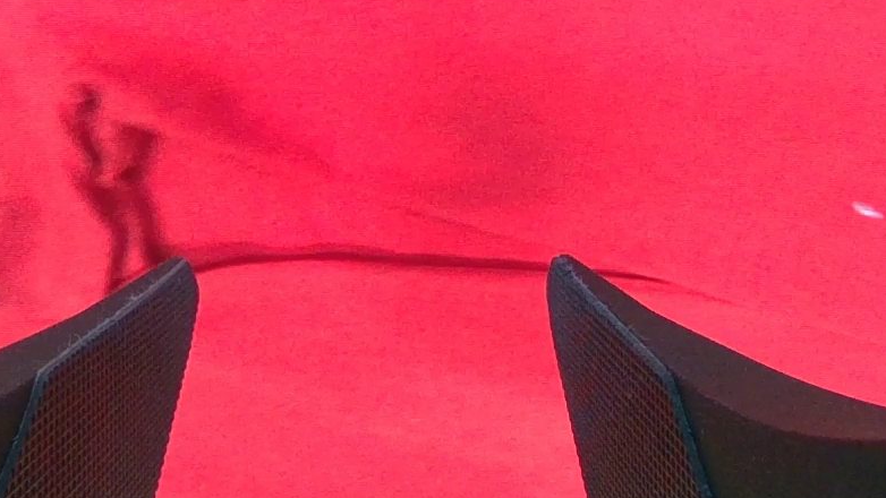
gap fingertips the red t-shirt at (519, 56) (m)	0.076
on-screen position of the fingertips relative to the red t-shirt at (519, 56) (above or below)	below
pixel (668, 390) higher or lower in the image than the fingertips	lower
